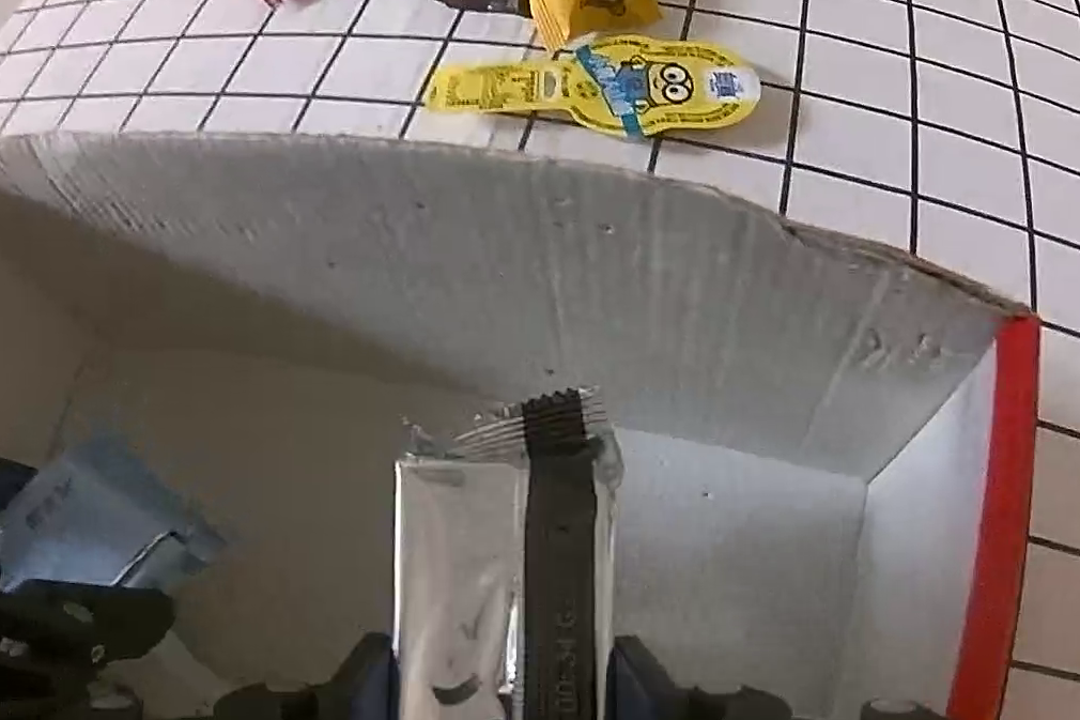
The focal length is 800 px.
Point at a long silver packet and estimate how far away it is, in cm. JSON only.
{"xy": [506, 515], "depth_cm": 14.4}
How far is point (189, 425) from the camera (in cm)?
25.1
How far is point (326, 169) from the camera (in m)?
0.152
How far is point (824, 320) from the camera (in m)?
0.147
